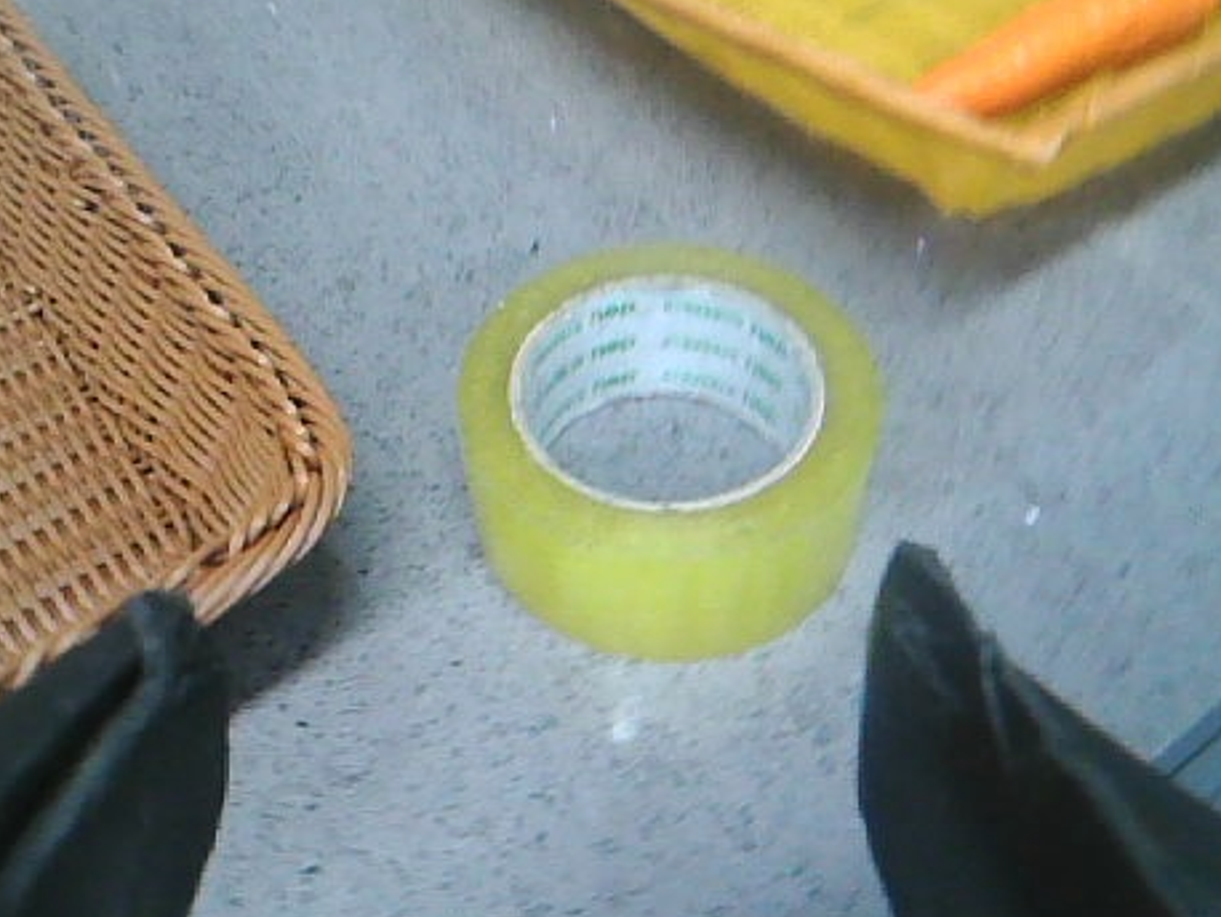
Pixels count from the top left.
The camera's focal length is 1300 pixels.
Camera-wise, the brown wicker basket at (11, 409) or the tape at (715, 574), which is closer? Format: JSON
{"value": "tape"}

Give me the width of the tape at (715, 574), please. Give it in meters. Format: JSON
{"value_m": 0.102}

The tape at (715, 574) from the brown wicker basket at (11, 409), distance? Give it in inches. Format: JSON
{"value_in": 8.5}

